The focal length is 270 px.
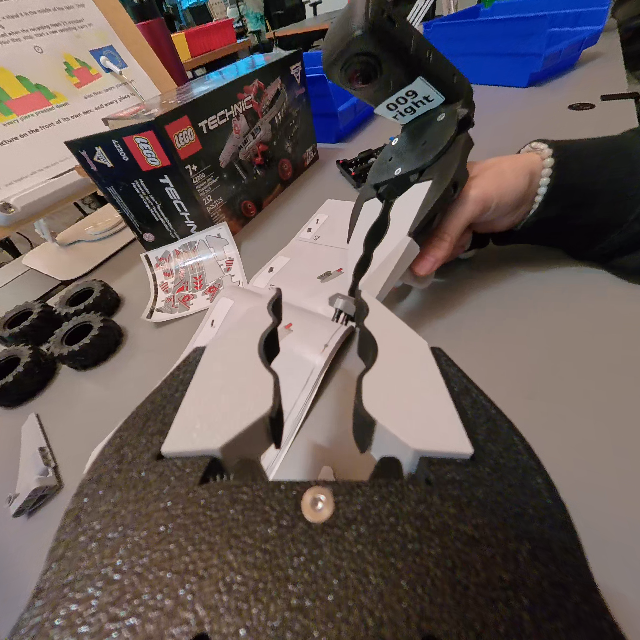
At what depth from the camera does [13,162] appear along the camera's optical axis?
27.3 cm

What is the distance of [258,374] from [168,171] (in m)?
0.293

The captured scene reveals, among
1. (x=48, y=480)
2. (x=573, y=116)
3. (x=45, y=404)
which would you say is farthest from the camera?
(x=573, y=116)

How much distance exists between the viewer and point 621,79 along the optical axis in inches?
18.99

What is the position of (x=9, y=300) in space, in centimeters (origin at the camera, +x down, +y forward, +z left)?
(-2.6, 35.4, 40.9)

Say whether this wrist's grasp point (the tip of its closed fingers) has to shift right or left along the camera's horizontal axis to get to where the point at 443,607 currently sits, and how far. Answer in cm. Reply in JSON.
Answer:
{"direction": "right", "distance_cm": 1.8}

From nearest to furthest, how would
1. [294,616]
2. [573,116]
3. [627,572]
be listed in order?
[294,616]
[627,572]
[573,116]

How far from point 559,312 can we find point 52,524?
1.285 feet

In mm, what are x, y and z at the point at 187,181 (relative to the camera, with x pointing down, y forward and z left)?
(-148, 287, 141)

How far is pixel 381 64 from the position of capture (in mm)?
162

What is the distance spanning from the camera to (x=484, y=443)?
0.213 ft

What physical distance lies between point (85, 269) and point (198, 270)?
0.176 m

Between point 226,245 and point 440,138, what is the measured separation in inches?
9.89

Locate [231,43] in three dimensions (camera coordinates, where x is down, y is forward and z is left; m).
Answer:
(-1.773, 1.724, 0.566)

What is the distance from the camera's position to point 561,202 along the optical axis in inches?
7.93

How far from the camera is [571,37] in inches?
22.67

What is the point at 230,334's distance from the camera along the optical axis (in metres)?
0.101

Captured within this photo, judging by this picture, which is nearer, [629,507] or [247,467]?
[247,467]

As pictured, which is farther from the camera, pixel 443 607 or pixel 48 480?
pixel 48 480

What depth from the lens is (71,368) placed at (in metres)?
0.260

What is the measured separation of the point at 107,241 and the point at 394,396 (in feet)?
1.622

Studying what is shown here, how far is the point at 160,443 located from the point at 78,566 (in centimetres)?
2.2

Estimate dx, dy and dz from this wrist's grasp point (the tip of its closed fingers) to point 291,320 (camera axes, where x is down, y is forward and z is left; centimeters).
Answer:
(1.5, 7.4, 2.4)

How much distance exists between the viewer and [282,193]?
41.6 cm

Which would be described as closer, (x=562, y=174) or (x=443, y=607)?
(x=443, y=607)

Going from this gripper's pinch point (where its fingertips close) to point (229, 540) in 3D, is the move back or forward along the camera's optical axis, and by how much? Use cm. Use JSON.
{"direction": "back", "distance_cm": 10.7}

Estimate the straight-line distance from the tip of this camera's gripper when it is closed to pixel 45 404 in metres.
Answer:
0.273
